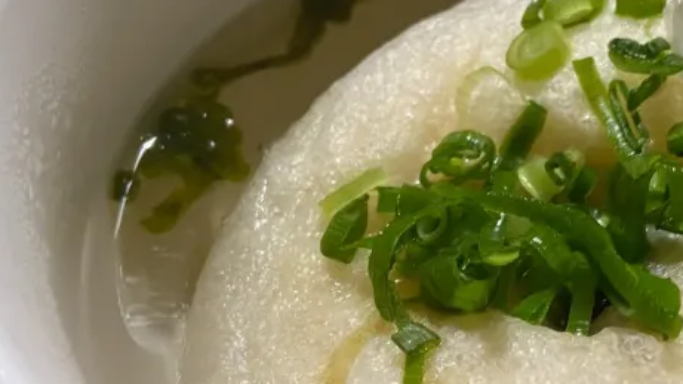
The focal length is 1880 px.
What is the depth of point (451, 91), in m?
0.172
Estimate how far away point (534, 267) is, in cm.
15.6
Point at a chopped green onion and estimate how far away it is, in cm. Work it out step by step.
Position in the image: (602, 254)
Edge pixels: (442, 186), (682, 319)
Size in pixels = √((682 - 442)² + (319 - 186)²) = 274 px
Real size ≈ 2.3 cm
Distance from the camera = focal length × real size / size in pixels = 1880 × 2.3 / 274 = 15.8 cm
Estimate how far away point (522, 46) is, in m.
0.171
